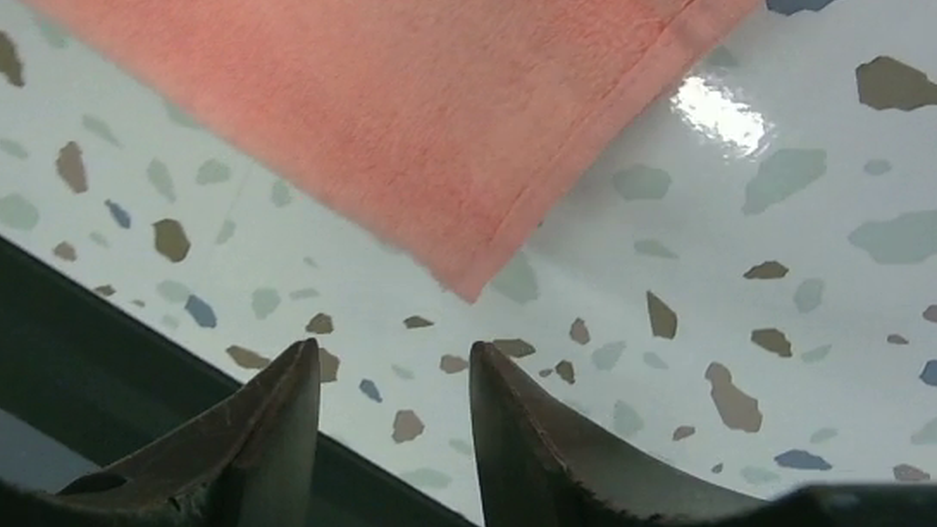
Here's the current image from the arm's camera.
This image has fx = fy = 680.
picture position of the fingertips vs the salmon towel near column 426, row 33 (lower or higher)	lower
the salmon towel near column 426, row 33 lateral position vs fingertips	right: 0.7 cm
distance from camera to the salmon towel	15.7 cm
